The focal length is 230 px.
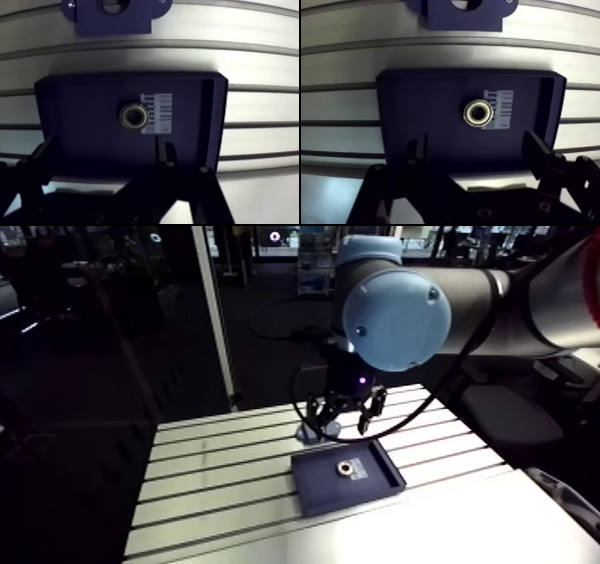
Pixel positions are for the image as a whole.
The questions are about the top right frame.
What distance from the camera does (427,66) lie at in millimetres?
254

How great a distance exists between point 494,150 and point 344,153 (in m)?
0.21

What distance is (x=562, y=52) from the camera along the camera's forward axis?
0.25 meters

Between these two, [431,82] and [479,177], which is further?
[479,177]

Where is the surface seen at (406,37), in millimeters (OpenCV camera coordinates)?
(-47, -82, 240)

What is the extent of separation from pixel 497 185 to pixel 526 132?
170mm

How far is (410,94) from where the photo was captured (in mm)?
261

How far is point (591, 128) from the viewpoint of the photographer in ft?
0.98

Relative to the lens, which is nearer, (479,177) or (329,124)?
(329,124)

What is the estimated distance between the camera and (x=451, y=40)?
24.7 centimetres

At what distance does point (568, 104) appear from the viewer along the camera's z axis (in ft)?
0.92

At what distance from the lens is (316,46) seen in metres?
0.24

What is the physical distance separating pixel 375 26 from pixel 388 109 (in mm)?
95

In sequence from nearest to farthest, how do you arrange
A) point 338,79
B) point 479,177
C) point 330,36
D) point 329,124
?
point 330,36, point 338,79, point 329,124, point 479,177

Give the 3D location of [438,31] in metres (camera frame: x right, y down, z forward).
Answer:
(-0.013, -0.088, 0.240)

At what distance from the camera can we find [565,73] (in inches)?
10.35

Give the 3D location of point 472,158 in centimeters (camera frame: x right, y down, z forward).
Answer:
(2.9, 6.1, 29.7)

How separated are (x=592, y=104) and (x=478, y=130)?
0.17 metres

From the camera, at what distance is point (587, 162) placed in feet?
0.40

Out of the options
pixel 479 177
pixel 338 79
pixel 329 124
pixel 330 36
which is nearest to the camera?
pixel 330 36

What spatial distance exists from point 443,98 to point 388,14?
11.5 cm

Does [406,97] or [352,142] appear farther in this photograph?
[352,142]

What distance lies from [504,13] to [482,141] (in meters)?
0.16
